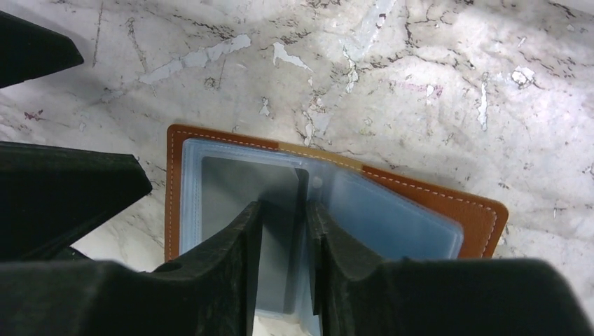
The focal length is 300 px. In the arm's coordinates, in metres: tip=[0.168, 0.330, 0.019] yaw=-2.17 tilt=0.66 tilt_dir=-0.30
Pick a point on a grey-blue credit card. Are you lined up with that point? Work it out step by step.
Grey-blue credit card: pixel (231, 189)
Going straight down, the gripper lands at: (285, 207)
Error right in the picture ~ -0.026 m
Error up in the picture ~ 0.009 m
Picture right, in the arm's axes = (cos(yaw), sin(yaw)) = (cos(-2.17), sin(-2.17)) = (-0.564, -0.826)
Picture up, in the arm's axes = (-sin(yaw), cos(yaw)) = (0.826, -0.564)
Move = error right * picture right + error up * picture up = -0.026 * (-0.564, -0.826) + 0.009 * (0.826, -0.564) = (0.022, 0.016) m
Goal = tip + move = (0.168, 0.330) + (0.022, 0.016) = (0.190, 0.346) m
Length of the move = sqrt(0.022**2 + 0.016**2) = 0.027 m
Lined up (within 0.02 m)? 0.027 >= 0.02, so no
